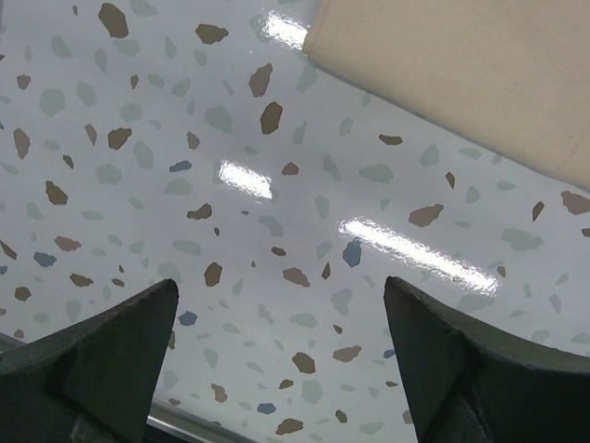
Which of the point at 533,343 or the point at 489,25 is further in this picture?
the point at 489,25

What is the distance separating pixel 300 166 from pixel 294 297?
3.73 inches

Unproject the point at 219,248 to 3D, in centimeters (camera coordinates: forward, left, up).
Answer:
(25.9, 5.4, -2.0)

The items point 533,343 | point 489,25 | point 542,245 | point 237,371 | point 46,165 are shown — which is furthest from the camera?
point 237,371

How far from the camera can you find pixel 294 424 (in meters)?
0.30

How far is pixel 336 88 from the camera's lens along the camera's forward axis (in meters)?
0.22

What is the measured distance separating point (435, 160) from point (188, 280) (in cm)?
19.1

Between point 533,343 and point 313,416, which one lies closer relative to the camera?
point 533,343

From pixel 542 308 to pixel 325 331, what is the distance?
0.486 ft

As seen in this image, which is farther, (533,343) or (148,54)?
(148,54)

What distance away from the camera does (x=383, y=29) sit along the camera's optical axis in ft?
0.67

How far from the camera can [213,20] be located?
21.5 cm

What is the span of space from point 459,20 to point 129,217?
24.4cm

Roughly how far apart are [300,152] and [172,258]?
0.12 meters

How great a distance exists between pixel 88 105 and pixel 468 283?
27.9 centimetres

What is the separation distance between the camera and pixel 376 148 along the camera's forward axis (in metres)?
0.22

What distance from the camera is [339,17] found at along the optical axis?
205 millimetres

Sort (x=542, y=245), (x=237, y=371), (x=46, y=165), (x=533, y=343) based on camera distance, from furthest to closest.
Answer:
1. (x=237, y=371)
2. (x=46, y=165)
3. (x=542, y=245)
4. (x=533, y=343)

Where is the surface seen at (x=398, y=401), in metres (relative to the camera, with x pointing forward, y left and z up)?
(0.276, -0.080, -0.139)

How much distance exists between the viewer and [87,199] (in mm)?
262

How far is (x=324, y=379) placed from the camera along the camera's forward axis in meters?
0.28

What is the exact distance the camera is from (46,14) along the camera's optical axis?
22.8 centimetres

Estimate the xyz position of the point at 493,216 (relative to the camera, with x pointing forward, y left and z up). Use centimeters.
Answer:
(22.4, -12.5, 0.3)
